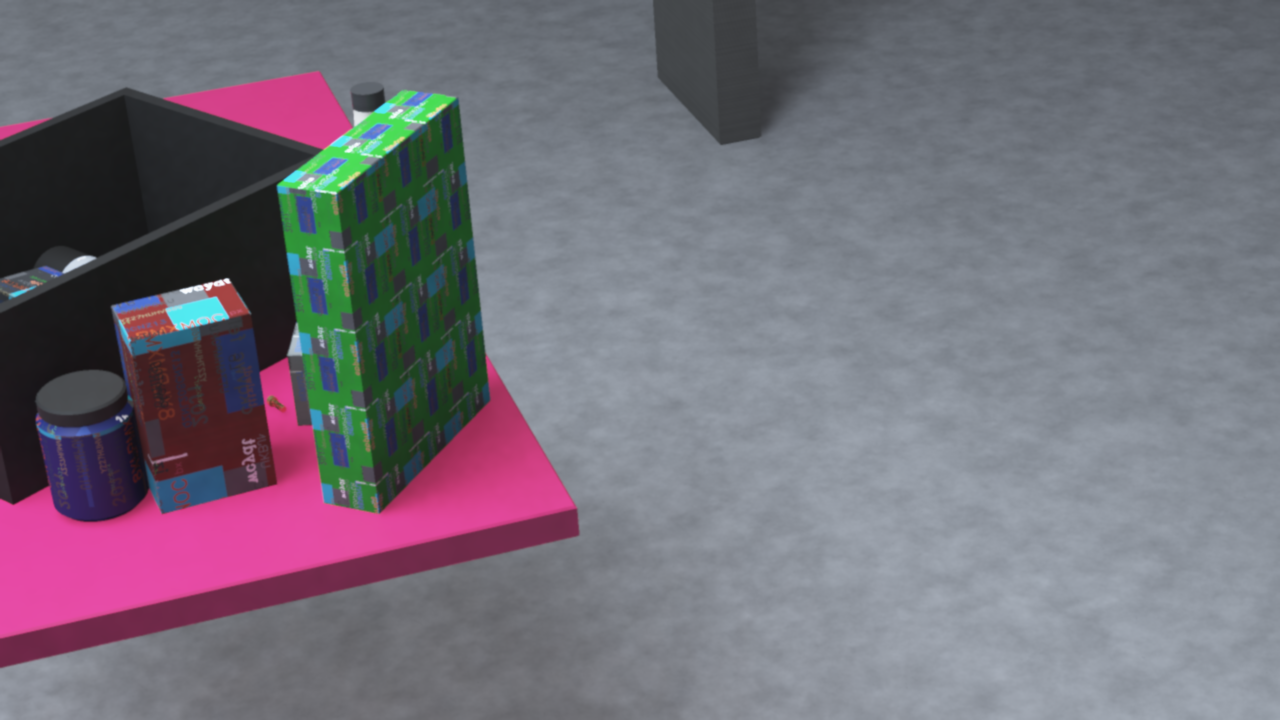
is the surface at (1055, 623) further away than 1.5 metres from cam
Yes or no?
Yes
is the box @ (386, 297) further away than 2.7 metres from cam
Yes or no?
No
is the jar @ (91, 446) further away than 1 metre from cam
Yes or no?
Yes
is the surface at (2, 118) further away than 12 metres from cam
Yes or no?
No
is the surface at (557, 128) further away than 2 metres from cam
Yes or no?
Yes
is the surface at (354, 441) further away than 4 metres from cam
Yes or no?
No
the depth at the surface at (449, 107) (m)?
1.98
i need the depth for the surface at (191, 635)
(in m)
3.43
